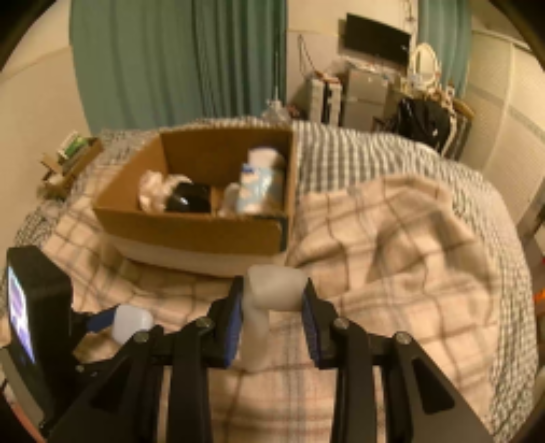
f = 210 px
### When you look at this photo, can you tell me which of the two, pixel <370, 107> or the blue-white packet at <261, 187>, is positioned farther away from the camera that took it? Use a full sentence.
Of pixel <370, 107> and the blue-white packet at <261, 187>, the more distant from the viewpoint is pixel <370, 107>.

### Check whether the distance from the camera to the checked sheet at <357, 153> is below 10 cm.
Nope.

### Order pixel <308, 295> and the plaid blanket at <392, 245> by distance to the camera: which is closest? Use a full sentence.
Comparing pixel <308, 295> with the plaid blanket at <392, 245>, the nearer to the camera is pixel <308, 295>.

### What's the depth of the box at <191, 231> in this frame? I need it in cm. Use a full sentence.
The camera is separated from the box at <191, 231> by 17.0 cm.

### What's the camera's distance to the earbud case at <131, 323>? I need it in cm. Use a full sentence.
The earbud case at <131, 323> lies at roughly 15.9 cm from the camera.

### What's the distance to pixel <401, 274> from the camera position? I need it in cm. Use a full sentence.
Relative to the camera, pixel <401, 274> sits at a depth of 18.5 cm.

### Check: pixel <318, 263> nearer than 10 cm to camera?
Nope.

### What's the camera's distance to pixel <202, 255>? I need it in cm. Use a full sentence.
The image puts pixel <202, 255> at a depth of 19.5 cm.

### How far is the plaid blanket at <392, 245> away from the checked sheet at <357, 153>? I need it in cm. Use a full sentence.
A straight line from the plaid blanket at <392, 245> to the checked sheet at <357, 153> would be 20.0 cm long.

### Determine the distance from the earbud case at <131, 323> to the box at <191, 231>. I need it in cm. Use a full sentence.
The 3D distance between the earbud case at <131, 323> and the box at <191, 231> comes to 11.7 cm.

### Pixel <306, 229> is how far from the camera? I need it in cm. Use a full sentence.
The scene depth at pixel <306, 229> is 25.5 cm.

